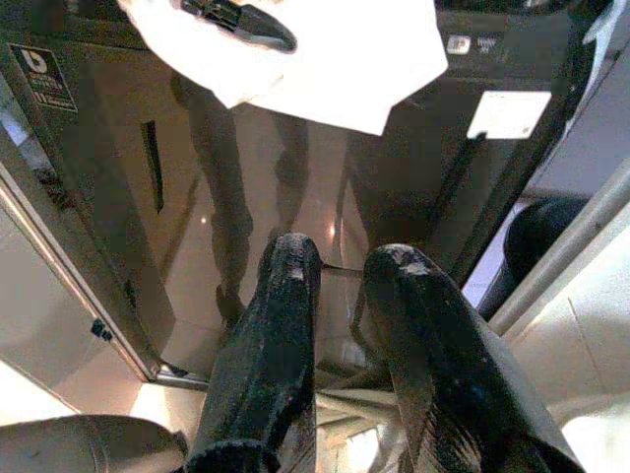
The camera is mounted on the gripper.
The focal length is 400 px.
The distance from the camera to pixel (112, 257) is 0.583 m.
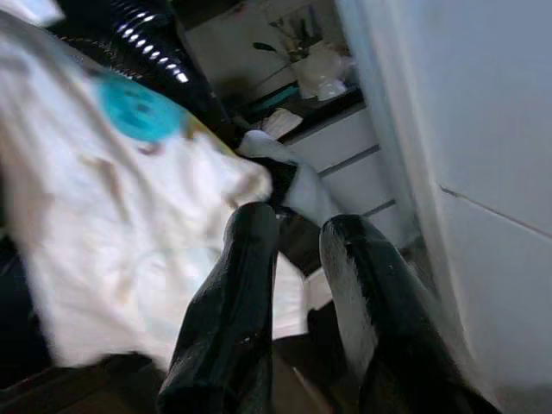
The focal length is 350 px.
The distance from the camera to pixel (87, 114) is 0.292 m.
